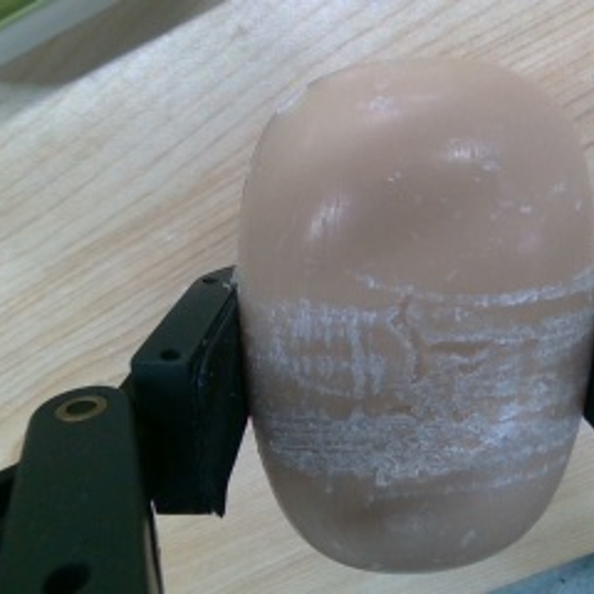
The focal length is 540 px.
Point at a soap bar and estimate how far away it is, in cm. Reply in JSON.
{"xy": [419, 268], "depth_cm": 6.3}
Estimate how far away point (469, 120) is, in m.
0.062
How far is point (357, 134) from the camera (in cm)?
6.2
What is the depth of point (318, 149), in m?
0.062
